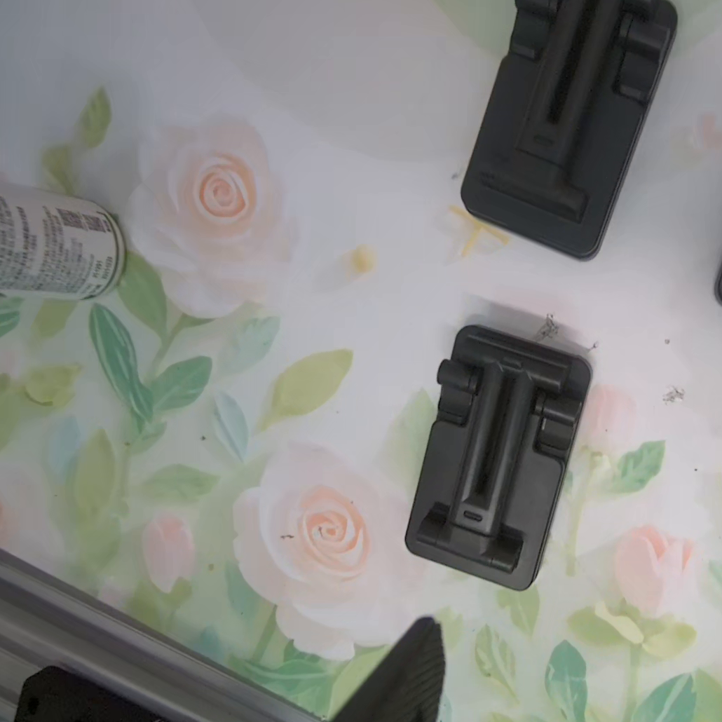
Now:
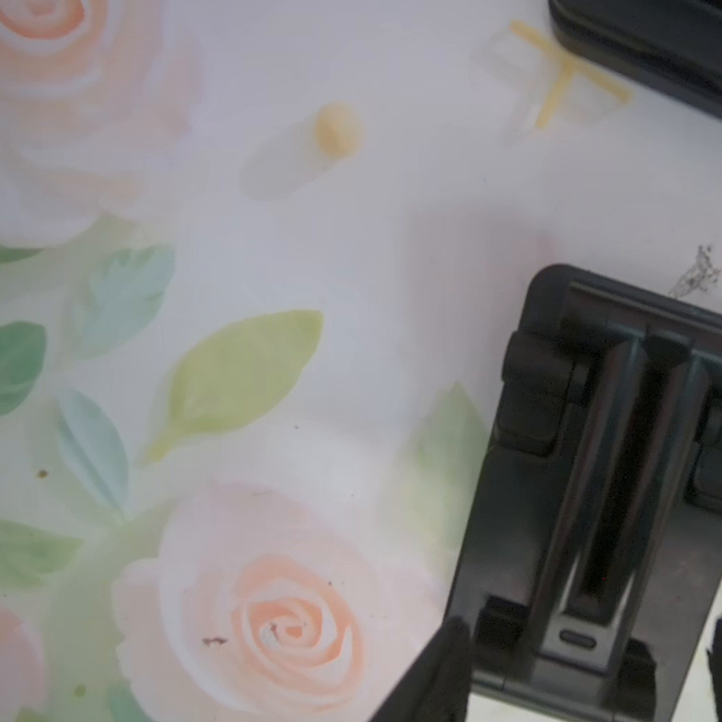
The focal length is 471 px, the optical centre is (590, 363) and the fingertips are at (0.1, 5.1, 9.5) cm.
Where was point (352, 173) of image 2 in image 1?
[370, 280]
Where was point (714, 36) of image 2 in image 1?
[534, 220]
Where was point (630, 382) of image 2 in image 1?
[495, 382]
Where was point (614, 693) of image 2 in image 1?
[492, 548]
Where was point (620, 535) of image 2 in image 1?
[493, 463]
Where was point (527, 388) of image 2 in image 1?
[453, 388]
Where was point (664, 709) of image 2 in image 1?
[526, 566]
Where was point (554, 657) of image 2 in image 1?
[461, 525]
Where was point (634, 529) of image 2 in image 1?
[498, 459]
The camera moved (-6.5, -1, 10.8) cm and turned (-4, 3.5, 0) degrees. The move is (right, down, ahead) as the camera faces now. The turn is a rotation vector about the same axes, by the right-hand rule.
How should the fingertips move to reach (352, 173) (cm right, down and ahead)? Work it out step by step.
In image 1: (370, 280)
Lens distortion: small
Without the rotation = (370, 280) rotated by (4, -3.5, 0) degrees = (330, 242)
Parallax in y = 242 - 173 = 69 px
Pixels from centre = 242 - 363 = -121 px
Depth = (focal length * move down - pixels from centre * move ahead) / parallax = (471 * (-1) - (-121) * 10.8) / 69 = (-471 - (-1306.8)) / 69 = 835.8 / 69 = 12.1 cm
Right of the camera ~ -6.1 cm
Down from the camera ~ -4.6 cm
From the fingertips = (right, down, depth) - fingertips = (-6.1, -4.6, 12.1) - (0.1, 5.1, 9.5) = (-6.2, -9.7, 2.6) cm
Between the fingers? no
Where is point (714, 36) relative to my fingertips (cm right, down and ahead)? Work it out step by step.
In image 1: (534, 220)
Lens distortion: small
Without the rotation = (534, 220) rotated by (4, -3.5, 0) degrees = (503, 182)
Parallax in x = 503 - 714 = -211 px
Pixels from centre = 503 - 590 = -87 px
Depth = (focal length * move right - pixels from centre * move ahead) / parallax = (471 * (-6.5) - (-87) * 10.8) / (-211) = (-3061.5 - (-939.6)) / (-211) = -2121.9 / (-211) = 10.1 cm
Right of the camera ~ 2.6 cm
Down from the camera ~ -6.6 cm
From the fingertips = (right, down, depth) - fingertips = (2.6, -6.6, 10.1) - (0.1, 5.1, 9.5) = (2.5, -11.7, 0.6) cm
Between the fingers? no
